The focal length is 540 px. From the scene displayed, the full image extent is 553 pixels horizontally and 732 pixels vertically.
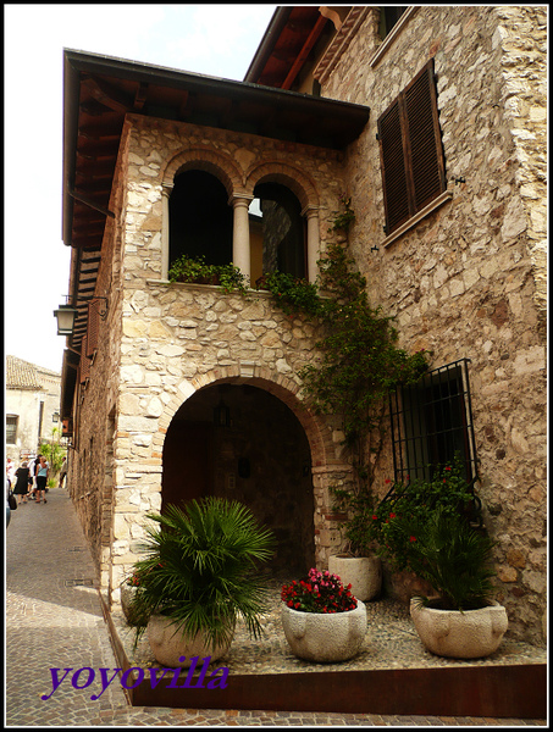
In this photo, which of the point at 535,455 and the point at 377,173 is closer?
the point at 535,455

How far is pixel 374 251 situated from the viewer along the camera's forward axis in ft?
23.0

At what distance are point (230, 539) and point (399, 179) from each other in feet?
15.4

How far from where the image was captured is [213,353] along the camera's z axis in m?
6.68

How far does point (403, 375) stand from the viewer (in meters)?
5.99

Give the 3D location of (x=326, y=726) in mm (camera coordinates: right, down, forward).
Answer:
(318, 2290, 3459)

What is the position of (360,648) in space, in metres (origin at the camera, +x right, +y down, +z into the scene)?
(0.67, 2.25, 4.34)

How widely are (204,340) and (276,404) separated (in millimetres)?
3053

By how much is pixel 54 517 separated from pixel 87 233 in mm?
9371

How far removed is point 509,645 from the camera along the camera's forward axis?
14.2 ft

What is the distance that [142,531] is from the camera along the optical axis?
19.7 feet

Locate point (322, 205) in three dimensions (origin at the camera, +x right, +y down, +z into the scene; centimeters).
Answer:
(65, -226, 769)

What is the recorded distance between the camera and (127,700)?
3.81m

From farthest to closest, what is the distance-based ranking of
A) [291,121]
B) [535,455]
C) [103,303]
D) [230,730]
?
[103,303], [291,121], [535,455], [230,730]

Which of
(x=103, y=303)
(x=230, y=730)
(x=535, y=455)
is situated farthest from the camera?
(x=103, y=303)

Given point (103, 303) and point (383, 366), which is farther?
point (103, 303)

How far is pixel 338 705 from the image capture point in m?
3.75

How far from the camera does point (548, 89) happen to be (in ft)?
15.6

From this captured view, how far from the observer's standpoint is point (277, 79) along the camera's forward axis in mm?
10539

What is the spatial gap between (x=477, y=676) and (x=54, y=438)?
126 ft

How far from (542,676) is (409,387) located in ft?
10.1

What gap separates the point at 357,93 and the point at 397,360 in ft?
13.7

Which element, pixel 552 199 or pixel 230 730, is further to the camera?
pixel 552 199
